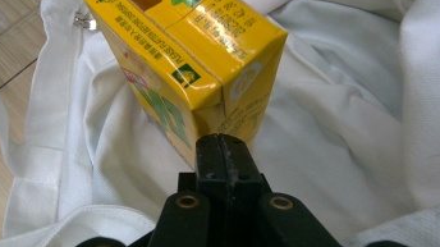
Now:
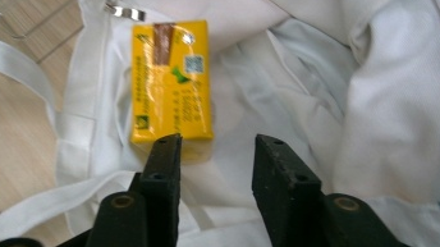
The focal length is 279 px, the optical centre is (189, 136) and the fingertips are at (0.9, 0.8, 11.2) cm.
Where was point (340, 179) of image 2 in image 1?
[421, 180]
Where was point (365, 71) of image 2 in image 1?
[422, 7]
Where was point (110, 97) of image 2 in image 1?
[79, 116]
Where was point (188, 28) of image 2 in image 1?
out of view
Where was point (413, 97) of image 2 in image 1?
out of view
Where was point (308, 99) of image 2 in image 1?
[335, 89]
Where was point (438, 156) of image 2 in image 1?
out of view
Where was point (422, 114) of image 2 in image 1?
out of view
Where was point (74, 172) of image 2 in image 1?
[34, 218]
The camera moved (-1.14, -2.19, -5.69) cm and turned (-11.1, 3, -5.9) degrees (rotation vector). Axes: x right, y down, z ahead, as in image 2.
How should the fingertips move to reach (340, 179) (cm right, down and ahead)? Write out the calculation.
In image 1: (421, 180)
Lens distortion: small
With the camera's turn undone = (421, 180) rotated by (11.1, -3, 5.9) degrees = (391, 146)
Disparity in x = 391 - 340 = 51 px
Pixels from centre = 391 - 189 = 202 px
Depth = (focal length · move right - pixels from centre · move ahead) / disparity = (279 · (-1.14) - 202 · (-5.69)) / 51 = (-318.06 - (-1149.38)) / 51 = 831.32 / 51 = 16.3 cm
Right of the camera = (x - centre x) · depth / focal length = (340 - 189) · 16.3 / 279 = 8.8 cm
Down from the camera = (y - centre y) · depth / focal length = (179 - 136) · 16.3 / 279 = 2.5 cm
Offset = (right, down, depth) - fingertips = (8.8, 2.5, 16.3) - (0.9, 0.8, 11.2) = (7.9, 1.7, 5.1) cm
Is that point where the fingertips would close? no
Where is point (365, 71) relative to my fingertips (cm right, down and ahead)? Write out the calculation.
In image 1: (422, 7)
Lens distortion: small
With the camera's turn undone = (422, 7) rotated by (11.1, -3, 5.9) degrees = (436, -31)
Disparity in y = -31 - 71 = -102 px
Pixels from centre = -31 - 136 = -167 px
Depth = (focal length · move down - pixels from centre · move ahead) / disparity = (279 · (-2.19) - (-167) · (-5.69)) / (-102) = (-611.01 - 950.23) / (-102) = -1561.24 / (-102) = 15.3 cm
Right of the camera ≈ 9.8 cm
Down from the camera ≈ -3.6 cm
Offset = (right, down, depth) - fingertips = (9.8, -3.6, 15.3) - (0.9, 0.8, 11.2) = (8.9, -4.4, 4.1) cm
Is that point where the fingertips would close? no
